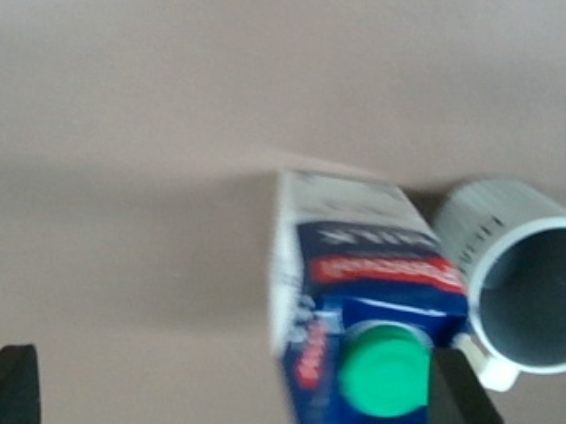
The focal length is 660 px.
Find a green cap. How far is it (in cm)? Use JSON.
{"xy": [384, 368], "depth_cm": 22.6}
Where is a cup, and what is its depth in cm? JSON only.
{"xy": [551, 288], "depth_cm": 38.7}
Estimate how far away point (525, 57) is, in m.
0.399
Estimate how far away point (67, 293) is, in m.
0.427
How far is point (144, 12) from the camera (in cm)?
39.3
